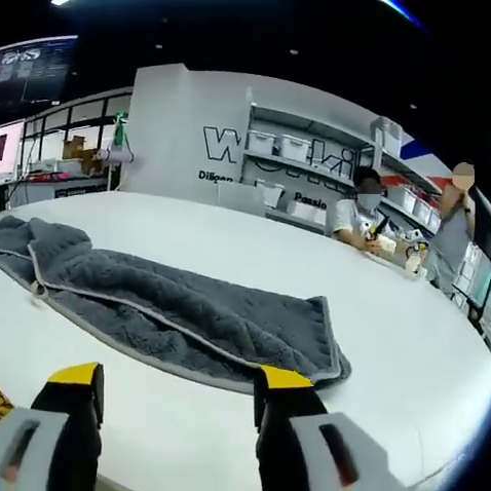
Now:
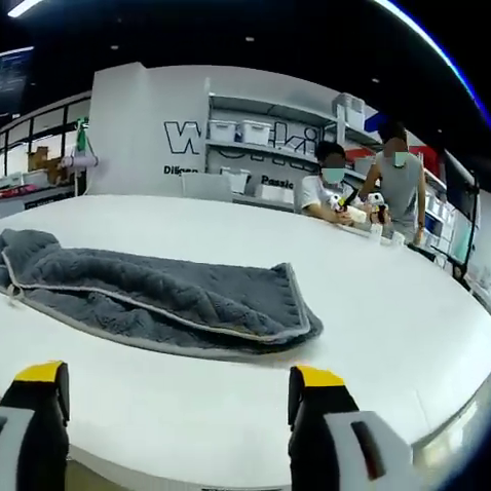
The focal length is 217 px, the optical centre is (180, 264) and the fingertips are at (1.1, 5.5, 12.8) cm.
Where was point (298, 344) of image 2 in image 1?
[326, 386]
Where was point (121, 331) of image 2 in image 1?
[153, 353]
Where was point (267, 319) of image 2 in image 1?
[301, 358]
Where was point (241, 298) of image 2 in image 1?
[277, 330]
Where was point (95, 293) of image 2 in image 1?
[126, 306]
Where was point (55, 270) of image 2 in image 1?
[85, 274]
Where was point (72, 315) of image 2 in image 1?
[100, 327]
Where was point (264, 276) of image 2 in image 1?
[299, 307]
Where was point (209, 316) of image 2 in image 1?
[245, 349]
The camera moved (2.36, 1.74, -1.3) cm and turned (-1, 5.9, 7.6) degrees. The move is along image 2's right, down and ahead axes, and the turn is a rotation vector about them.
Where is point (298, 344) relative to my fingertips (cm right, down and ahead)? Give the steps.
In image 1: (326, 386)
Lens distortion: too large to triangulate
Depth ≈ 18.0 cm
Right of the camera ≈ 11.6 cm
Down from the camera ≈ 7.9 cm
From the fingertips = (right, down, depth) − fingertips = (11.6, 7.9, 18.0) − (1.1, 5.5, 12.8) = (10.5, 2.4, 5.2) cm
Between the fingers? no
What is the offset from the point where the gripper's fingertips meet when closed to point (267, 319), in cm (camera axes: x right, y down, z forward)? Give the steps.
In image 1: (301, 358)
Lens distortion: too large to triangulate
Depth ≈ 19.4 cm
Right of the camera ≈ 8.5 cm
Down from the camera ≈ 5.4 cm
From the fingertips = (right, down, depth) − fingertips = (8.5, 5.4, 19.4) − (1.1, 5.5, 12.8) = (7.4, -0.1, 6.6) cm
Between the fingers? no
